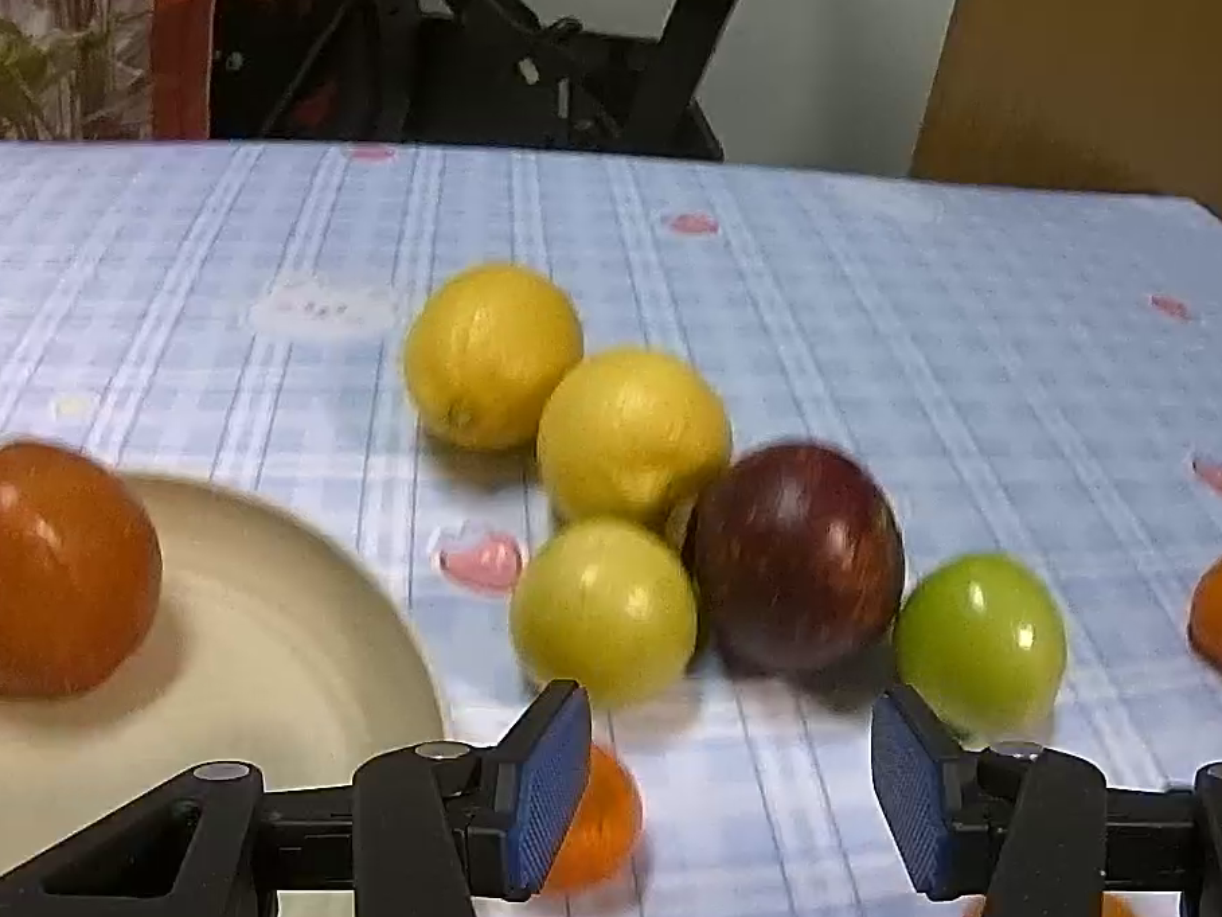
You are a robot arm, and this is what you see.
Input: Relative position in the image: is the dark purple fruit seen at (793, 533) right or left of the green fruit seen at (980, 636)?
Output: Left.
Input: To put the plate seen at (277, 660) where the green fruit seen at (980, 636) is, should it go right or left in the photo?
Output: Right.
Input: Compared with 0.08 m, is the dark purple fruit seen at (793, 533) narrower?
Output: Yes.
